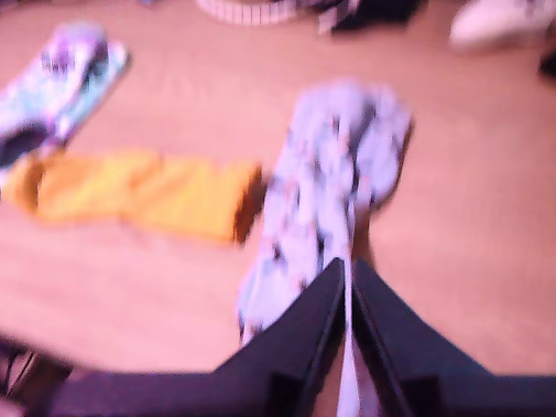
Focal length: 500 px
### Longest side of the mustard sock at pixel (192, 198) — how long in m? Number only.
0.203

